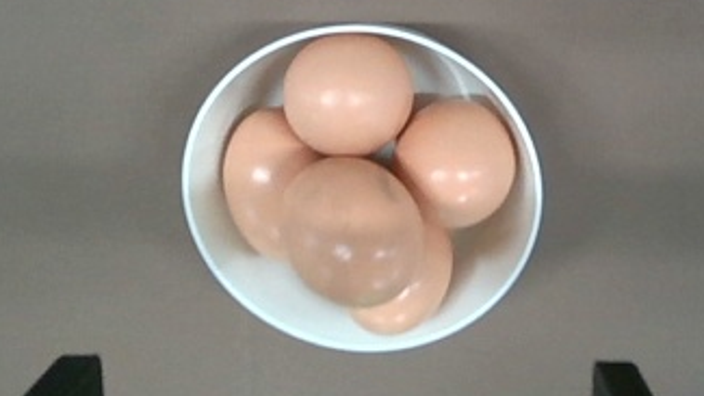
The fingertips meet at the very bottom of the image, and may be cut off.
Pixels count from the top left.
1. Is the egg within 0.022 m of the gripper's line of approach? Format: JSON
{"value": false}
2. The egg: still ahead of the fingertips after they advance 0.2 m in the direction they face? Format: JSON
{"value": false}
